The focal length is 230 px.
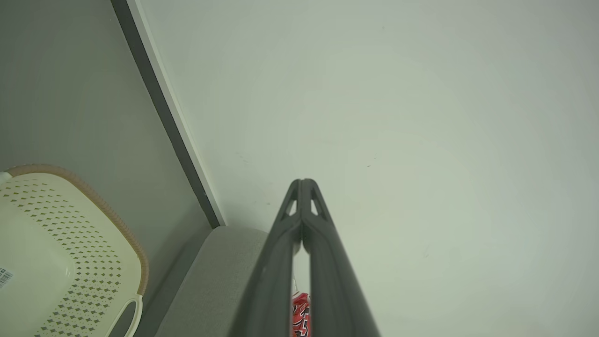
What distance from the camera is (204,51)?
16.27 inches

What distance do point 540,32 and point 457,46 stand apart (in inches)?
4.87

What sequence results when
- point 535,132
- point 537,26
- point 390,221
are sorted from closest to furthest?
point 537,26
point 535,132
point 390,221

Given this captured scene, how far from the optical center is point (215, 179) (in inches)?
22.22

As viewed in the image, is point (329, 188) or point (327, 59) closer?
point (327, 59)

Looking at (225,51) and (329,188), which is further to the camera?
(329,188)

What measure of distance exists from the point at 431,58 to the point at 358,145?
0.578ft

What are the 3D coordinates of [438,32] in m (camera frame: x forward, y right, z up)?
(0.320, 0.199, 0.213)

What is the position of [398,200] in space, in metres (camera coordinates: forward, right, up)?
(0.466, 0.201, -0.044)

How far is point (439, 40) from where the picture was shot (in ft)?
1.063

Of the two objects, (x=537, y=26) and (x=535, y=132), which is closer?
(x=537, y=26)

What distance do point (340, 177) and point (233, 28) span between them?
1.105ft

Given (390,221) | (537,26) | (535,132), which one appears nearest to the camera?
(537,26)

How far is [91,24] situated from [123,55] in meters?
0.065

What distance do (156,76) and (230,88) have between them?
16.0cm

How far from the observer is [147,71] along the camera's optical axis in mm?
439

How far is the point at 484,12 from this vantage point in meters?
0.295

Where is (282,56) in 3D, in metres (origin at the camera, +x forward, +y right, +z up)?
(0.386, -0.032, 0.211)

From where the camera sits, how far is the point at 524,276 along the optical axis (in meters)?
0.537

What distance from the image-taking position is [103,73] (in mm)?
369

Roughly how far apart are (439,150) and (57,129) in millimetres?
604

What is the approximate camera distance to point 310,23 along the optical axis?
1.156ft

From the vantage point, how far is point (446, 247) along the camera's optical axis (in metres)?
0.502
